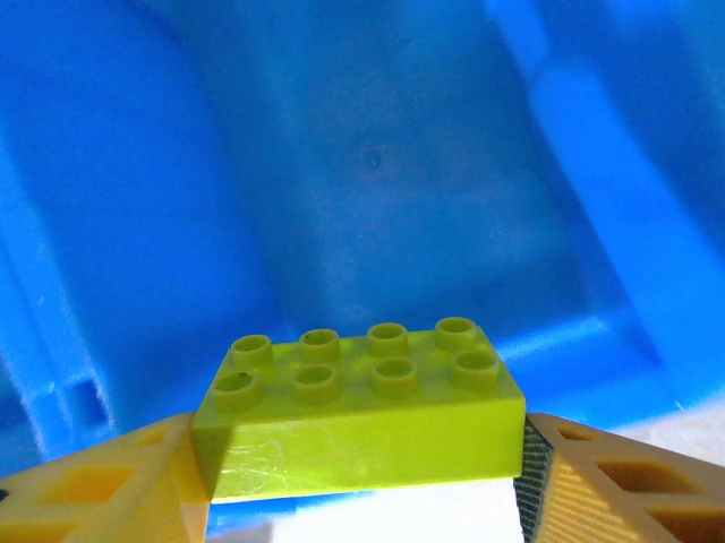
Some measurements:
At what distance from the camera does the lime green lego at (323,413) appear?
8.4 cm.
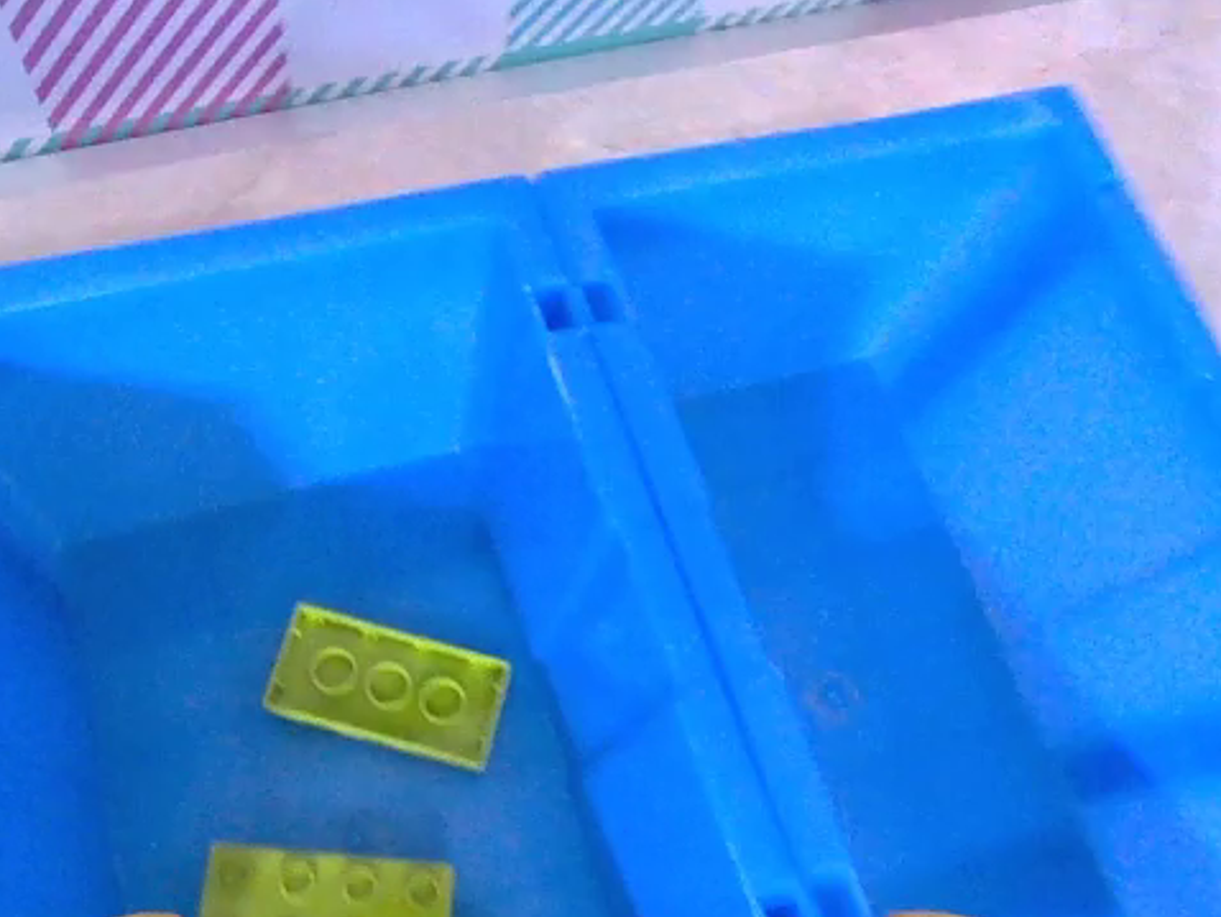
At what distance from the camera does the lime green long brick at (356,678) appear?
28.6 cm.
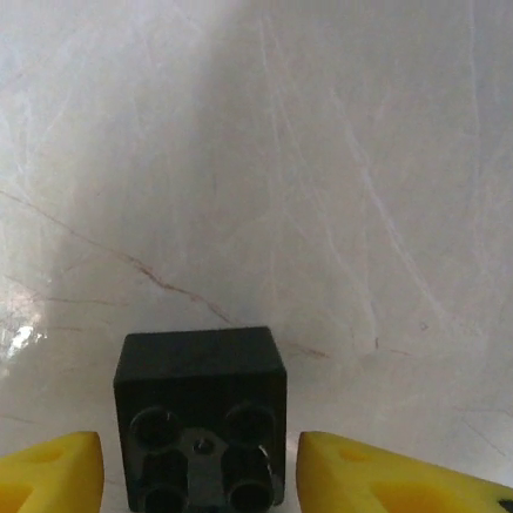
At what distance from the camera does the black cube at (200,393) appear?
8.3 cm.
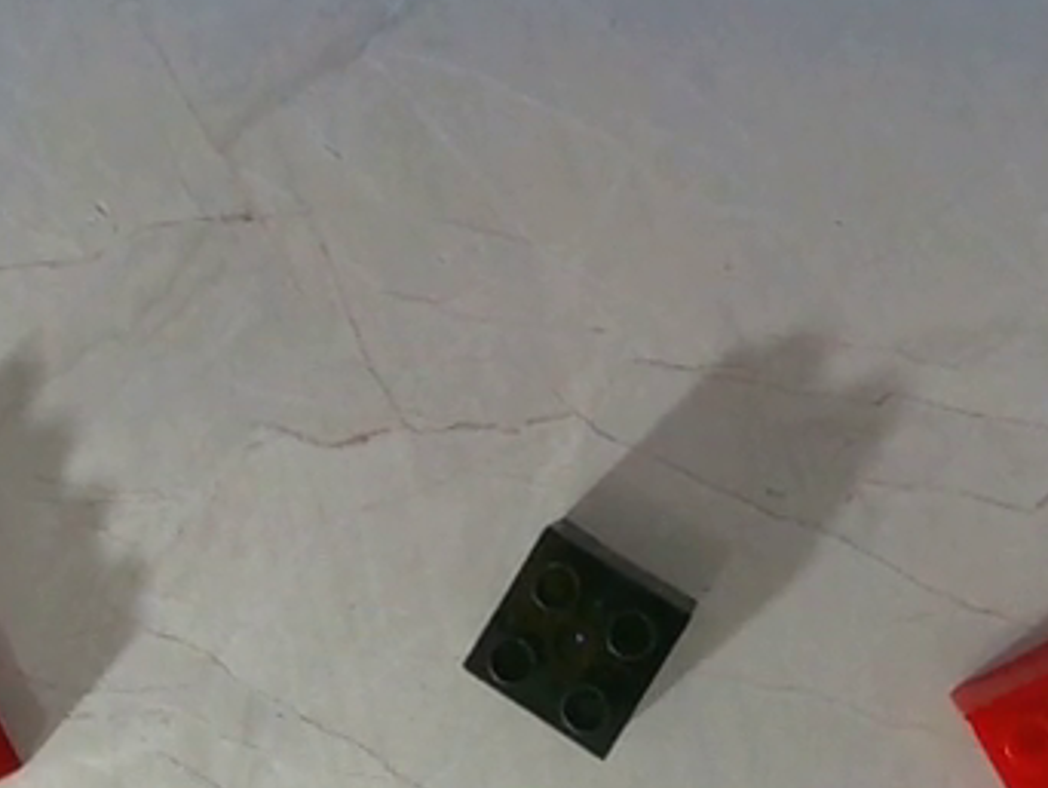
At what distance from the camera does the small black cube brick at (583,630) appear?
22.3 cm.
